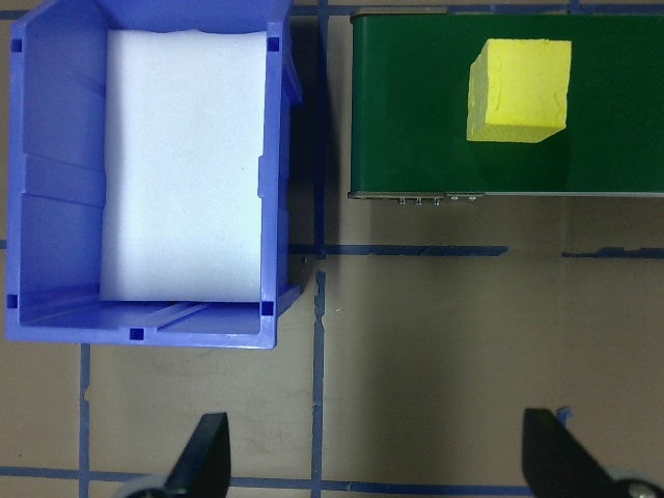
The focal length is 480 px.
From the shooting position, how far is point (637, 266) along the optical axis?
0.46 m

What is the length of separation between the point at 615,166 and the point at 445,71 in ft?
0.53

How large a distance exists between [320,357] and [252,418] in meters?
0.09

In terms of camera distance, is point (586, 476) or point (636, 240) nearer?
point (586, 476)

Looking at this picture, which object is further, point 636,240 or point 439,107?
point 636,240

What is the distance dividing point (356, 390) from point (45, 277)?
0.29 m

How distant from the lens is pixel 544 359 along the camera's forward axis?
0.47m

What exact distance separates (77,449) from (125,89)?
37.0 centimetres

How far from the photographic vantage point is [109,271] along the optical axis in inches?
17.73

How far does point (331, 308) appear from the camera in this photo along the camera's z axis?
48.1 centimetres

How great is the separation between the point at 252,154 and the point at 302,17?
151 mm

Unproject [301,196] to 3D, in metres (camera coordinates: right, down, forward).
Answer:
(-0.035, -0.053, 0.481)

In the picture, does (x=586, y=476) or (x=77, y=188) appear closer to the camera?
(x=586, y=476)

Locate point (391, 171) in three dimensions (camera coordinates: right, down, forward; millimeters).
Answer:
(47, -66, 406)

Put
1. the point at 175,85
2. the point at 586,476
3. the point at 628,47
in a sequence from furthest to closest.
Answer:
the point at 175,85
the point at 628,47
the point at 586,476

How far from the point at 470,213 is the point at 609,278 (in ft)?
0.48

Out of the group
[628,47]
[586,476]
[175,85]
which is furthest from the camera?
[175,85]

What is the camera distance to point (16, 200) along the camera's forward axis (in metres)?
0.35

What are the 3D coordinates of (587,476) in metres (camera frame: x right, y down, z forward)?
(0.057, 0.051, 0.108)

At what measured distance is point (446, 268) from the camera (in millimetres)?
474

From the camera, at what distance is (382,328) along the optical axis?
18.84 inches

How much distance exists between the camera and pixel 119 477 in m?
0.50

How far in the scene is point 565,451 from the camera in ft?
0.38
